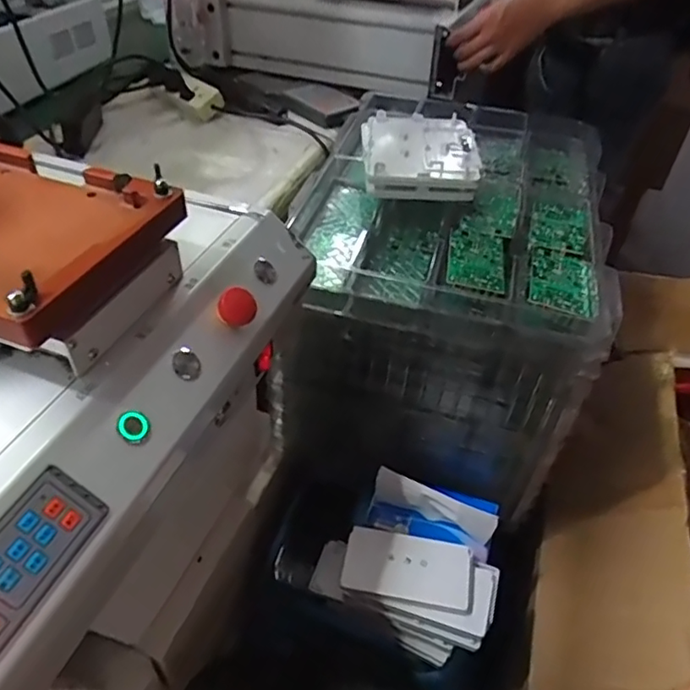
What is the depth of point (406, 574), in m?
0.640
